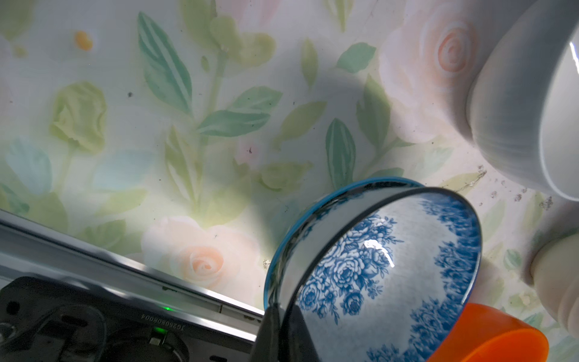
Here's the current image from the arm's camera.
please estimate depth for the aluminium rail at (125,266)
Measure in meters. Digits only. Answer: 0.150
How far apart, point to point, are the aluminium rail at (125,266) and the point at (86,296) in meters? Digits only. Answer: 0.032
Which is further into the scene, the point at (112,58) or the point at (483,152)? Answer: point at (483,152)
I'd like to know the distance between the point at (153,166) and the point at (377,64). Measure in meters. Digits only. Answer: 0.163
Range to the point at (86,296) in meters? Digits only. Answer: 0.146
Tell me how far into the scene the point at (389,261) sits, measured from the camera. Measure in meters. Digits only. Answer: 0.135
